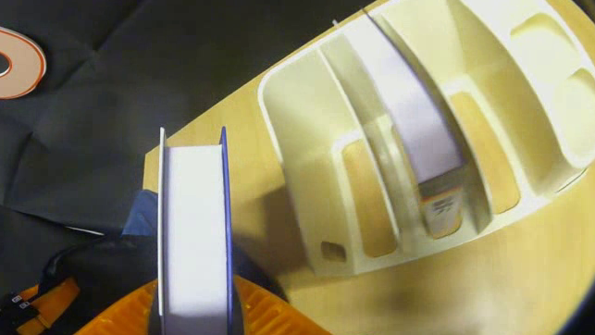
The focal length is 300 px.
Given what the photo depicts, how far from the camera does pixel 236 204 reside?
1.737 ft

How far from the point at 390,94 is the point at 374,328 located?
0.320 metres

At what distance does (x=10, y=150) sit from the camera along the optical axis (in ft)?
1.514

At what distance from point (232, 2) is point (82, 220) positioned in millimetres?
783

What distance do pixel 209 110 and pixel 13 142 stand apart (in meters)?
0.509

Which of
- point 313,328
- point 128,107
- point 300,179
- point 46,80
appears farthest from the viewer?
point 128,107

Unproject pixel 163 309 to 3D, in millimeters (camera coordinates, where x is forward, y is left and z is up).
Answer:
(101, 49, -69)

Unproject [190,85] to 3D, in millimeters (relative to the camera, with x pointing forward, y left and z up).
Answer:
(545, 208, 188)

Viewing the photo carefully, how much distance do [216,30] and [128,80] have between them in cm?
20.4

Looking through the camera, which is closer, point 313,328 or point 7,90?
point 313,328

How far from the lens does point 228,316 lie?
10.8 cm

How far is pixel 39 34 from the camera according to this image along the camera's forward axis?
0.896 feet

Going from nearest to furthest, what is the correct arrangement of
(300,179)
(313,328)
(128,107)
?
1. (313,328)
2. (300,179)
3. (128,107)

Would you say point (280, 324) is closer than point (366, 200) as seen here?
Yes

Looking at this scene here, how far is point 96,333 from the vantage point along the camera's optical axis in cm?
7.1

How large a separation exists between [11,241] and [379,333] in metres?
0.838

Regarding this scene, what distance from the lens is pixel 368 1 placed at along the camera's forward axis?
1.556 ft

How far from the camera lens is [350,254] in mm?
365

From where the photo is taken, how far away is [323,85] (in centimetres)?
34.4

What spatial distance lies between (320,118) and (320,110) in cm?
1.5

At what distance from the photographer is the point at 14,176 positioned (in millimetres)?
493

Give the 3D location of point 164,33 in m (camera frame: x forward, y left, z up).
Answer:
(0.393, 0.196, 0.246)

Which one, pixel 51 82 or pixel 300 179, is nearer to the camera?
pixel 300 179
